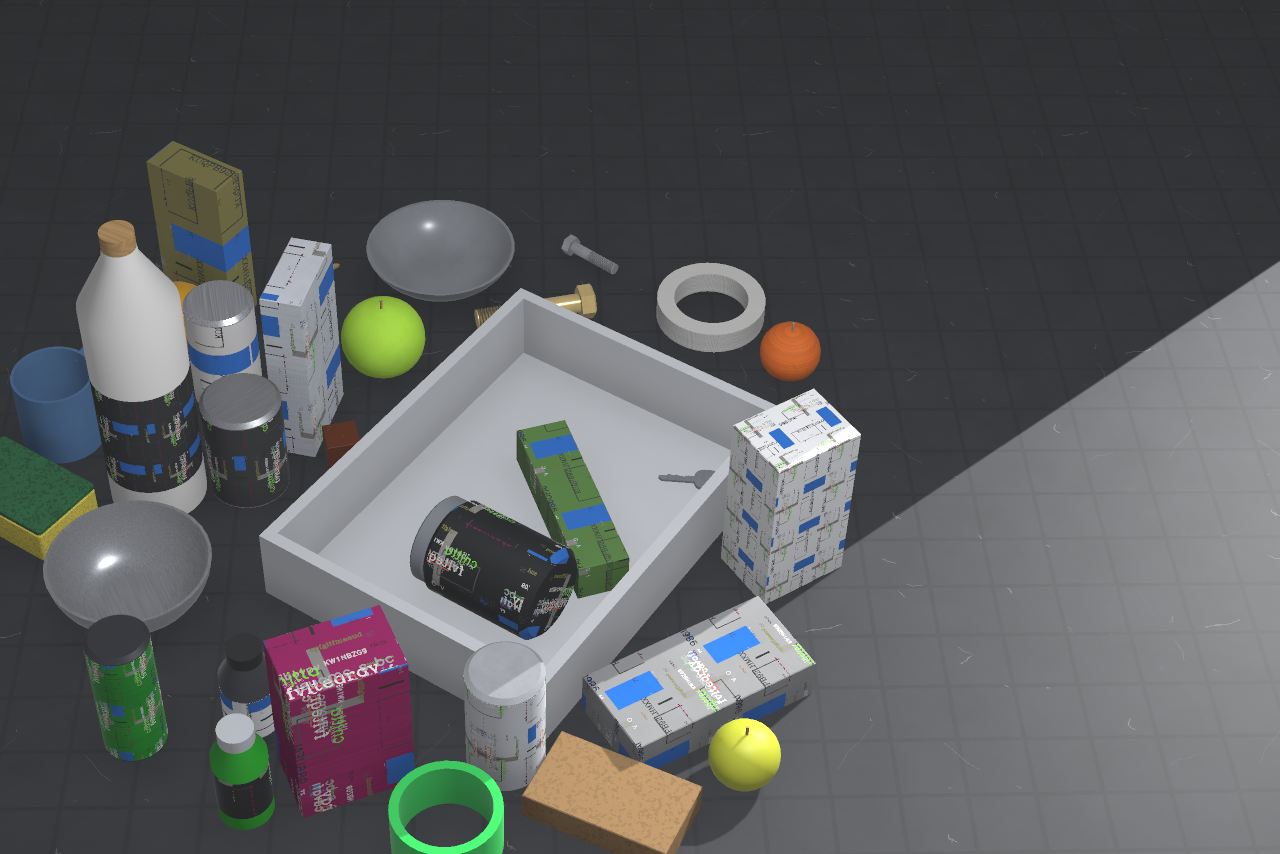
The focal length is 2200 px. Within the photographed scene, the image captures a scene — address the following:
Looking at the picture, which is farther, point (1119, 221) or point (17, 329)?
point (1119, 221)

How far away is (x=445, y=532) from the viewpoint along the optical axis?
6.287 feet

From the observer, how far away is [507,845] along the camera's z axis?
1.792 meters

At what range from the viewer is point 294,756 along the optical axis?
1751mm

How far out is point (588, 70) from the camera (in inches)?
100.64

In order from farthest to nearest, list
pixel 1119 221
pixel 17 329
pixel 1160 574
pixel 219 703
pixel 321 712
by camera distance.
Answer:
pixel 1119 221 → pixel 17 329 → pixel 1160 574 → pixel 219 703 → pixel 321 712

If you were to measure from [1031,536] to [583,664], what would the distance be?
0.464 metres

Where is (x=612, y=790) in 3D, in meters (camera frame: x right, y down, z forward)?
(-0.022, 0.297, 1.799)

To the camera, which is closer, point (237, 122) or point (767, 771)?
point (767, 771)

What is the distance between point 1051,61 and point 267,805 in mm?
1353

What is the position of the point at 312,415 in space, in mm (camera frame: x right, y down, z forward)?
(-306, -11, 2061)

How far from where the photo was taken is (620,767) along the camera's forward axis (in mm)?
1816

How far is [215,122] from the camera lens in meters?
2.460

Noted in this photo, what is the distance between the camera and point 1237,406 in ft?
7.194

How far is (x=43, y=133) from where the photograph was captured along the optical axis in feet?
7.989

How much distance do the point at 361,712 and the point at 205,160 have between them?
25.72 inches

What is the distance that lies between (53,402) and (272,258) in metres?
0.351
